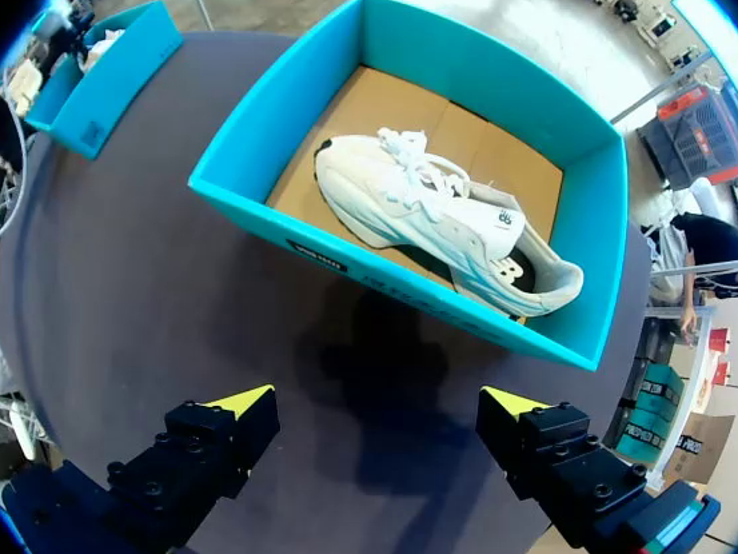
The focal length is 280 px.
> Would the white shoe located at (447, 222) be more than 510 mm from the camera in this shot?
no
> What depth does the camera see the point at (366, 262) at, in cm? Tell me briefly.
Measured from the camera, the point at (366, 262) is 17.4 cm away.
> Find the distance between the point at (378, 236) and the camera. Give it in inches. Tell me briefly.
In this image, the depth of the point at (378, 236) is roughly 11.0 in.
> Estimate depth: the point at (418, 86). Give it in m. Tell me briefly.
The distance from the camera to the point at (418, 86) is 0.336 m.
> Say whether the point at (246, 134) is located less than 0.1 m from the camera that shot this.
no
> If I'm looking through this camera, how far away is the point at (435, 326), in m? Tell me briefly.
In camera coordinates, the point at (435, 326) has a depth of 0.313 m.
